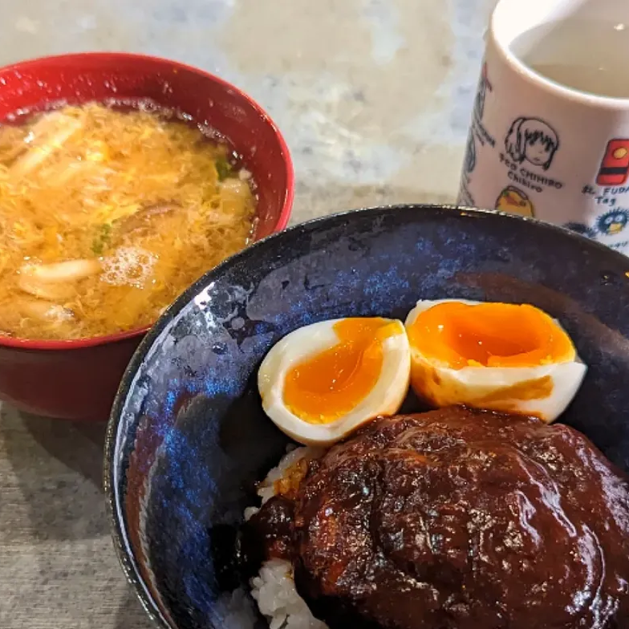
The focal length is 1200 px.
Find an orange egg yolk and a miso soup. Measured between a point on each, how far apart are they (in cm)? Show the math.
Orange egg yolk: pixel (488, 335), depth: about 34.6 cm
Miso soup: pixel (79, 221), depth: about 40.0 cm
Difference in the image plane: about 13.2 cm
Depth difference = 40.0 - 34.6 = 5.4 cm
Total distance = sqrt(difference in the image plane^2 + depth difference^2) = sqrt(13.2^2 + 5.4^2) = 14.3 cm
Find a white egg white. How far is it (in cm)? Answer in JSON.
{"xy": [495, 381], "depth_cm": 33.3}
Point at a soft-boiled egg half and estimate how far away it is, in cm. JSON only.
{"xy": [493, 357], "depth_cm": 34.2}
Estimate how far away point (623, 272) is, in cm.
32.5
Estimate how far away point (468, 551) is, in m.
0.294
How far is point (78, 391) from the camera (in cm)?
36.3
